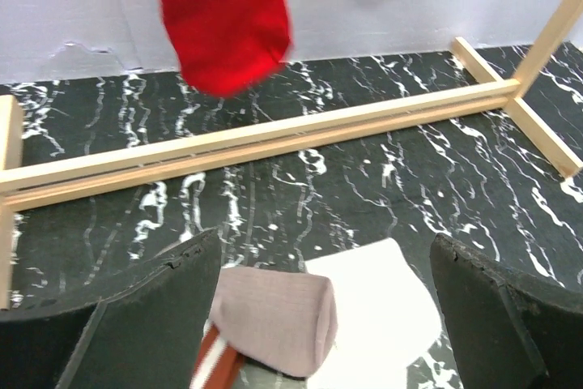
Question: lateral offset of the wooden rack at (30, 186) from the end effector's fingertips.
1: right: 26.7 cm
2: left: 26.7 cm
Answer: 2: left: 26.7 cm

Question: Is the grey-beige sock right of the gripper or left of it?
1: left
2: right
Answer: 1: left

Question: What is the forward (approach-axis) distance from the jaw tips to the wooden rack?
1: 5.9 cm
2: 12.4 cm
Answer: 2: 12.4 cm

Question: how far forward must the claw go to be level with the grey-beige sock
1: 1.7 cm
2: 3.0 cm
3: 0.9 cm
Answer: 2: 3.0 cm

